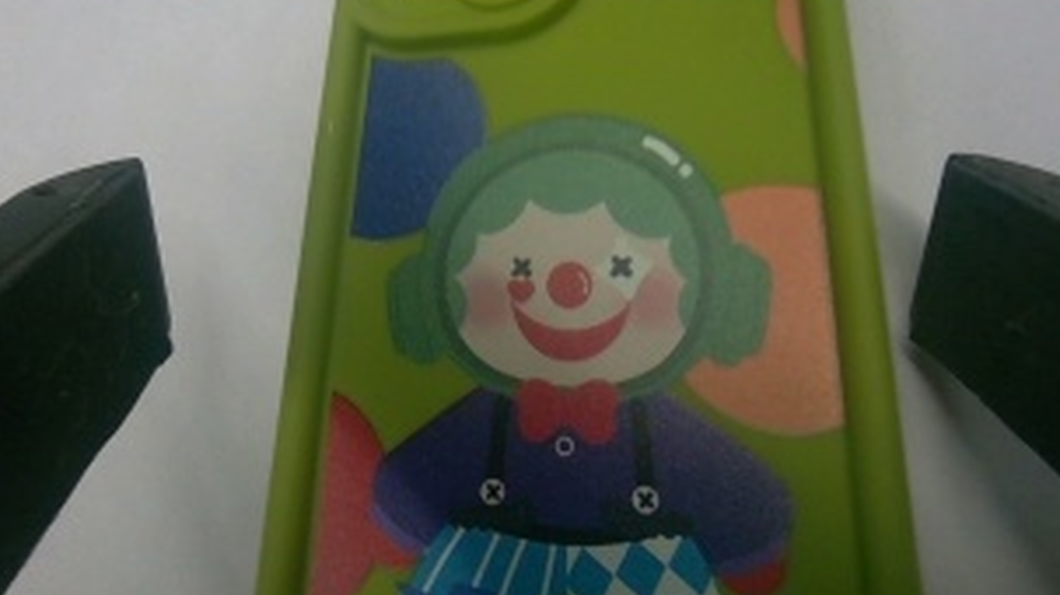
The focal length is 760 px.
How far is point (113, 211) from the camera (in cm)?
7.9
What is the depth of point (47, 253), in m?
0.069
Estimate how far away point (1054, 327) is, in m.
0.068
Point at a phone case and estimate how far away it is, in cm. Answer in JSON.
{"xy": [592, 418], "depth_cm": 9.2}
